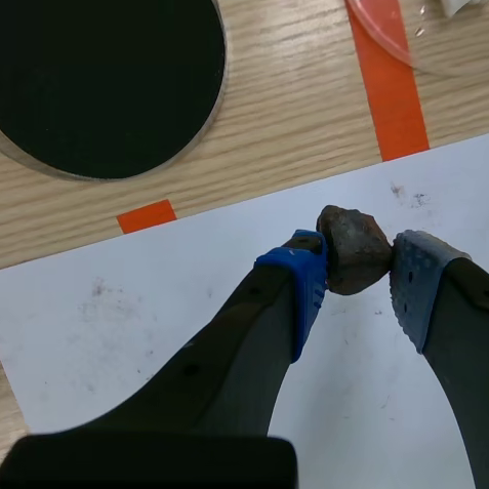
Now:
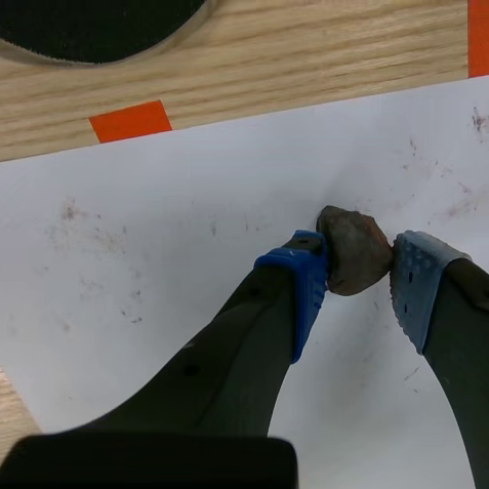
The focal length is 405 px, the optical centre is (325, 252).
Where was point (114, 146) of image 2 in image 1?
[135, 234]
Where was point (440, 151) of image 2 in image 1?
[373, 213]
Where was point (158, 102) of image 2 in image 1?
[166, 200]
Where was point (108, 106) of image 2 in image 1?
[130, 206]
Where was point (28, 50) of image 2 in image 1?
[76, 176]
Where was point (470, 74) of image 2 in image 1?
[383, 159]
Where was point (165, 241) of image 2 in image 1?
[172, 304]
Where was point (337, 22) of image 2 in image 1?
[287, 135]
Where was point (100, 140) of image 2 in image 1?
[124, 232]
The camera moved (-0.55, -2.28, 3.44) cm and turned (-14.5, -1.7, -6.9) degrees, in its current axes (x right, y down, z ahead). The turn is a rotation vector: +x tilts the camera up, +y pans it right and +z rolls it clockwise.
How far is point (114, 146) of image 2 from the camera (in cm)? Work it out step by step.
Same point in image 1: (135, 234)
Lens distortion: small
Without the rotation = (135, 234) rotated by (14.5, 1.7, 6.9) degrees = (150, 106)
Disparity in y = 106 − 146 = -40 px
Pixels from centre = 106 − 252 = -146 px
Depth = (focal length × move down − pixels from centre × move ahead) ÷ disparity = (405 × (-2.28) − (-146) × 3.44) ÷ (-40) = (-923.4 − (-502.24)) ÷ (-40) = -421.16 ÷ (-40) = 10.5 cm
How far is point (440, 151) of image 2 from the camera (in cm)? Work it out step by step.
Same point in image 1: (373, 213)
Lens distortion: small
Without the rotation = (373, 213) rotated by (14.5, 1.7, 6.9) degrees = (399, 112)
Disparity in x = 399 − 440 = -41 px
Pixels from centre = 399 − 325 = 74 px
Depth = (focal length × move right − pixels from centre × move ahead) ÷ disparity = (405 × (-0.55) − 74 × 3.44) ÷ (-41) = (-222.75 − 254.56) ÷ (-41) = -477.31 ÷ (-41) = 11.6 cm
